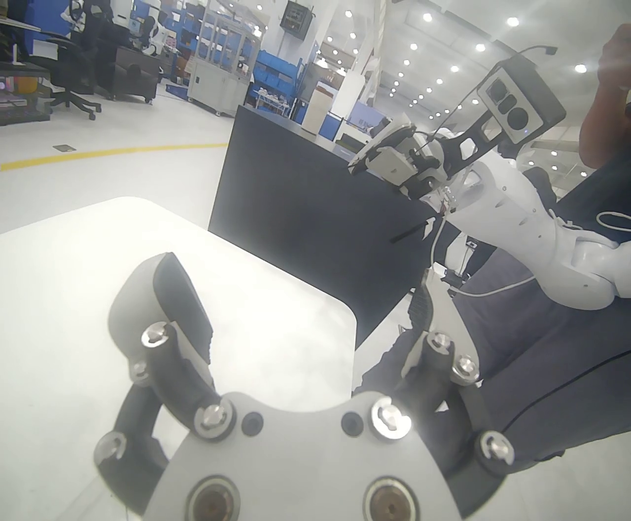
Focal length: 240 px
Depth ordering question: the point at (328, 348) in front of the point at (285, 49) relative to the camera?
Yes.
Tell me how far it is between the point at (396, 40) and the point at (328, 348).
7.41 meters.
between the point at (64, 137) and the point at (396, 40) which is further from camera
The point at (396, 40).
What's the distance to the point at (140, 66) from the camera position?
3.13 meters.
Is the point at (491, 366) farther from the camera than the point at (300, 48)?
No.
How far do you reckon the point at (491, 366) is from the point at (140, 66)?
4.89 meters.
